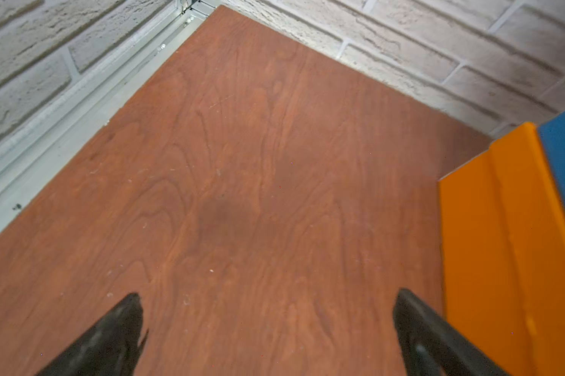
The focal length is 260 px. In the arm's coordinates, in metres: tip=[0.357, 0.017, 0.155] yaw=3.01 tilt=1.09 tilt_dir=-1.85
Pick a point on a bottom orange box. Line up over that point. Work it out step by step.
Bottom orange box: pixel (503, 255)
Where the gripper would land: (226, 324)
Gap right in the image ~ 0.236 m
Gap up in the image ~ 0.047 m
Image right, in the arm's axes = (cos(yaw), sin(yaw)) = (cos(3.01), sin(3.01)) = (-0.991, 0.131)
Image up, in the arm's axes = (-sin(yaw), cos(yaw)) = (-0.131, -0.991)
Move = gap right * image right + gap up * image up = 0.236 * (-0.991, 0.131) + 0.047 * (-0.131, -0.991) = (-0.240, -0.016) m
New position = tip + move = (0.357, 0.017) + (-0.240, -0.016) = (0.117, 0.001) m
Length of the move = sqrt((-0.240)**2 + (-0.016)**2) = 0.241 m
Lined up before the move (within 0.02 m)? 0.241 >= 0.02, so no
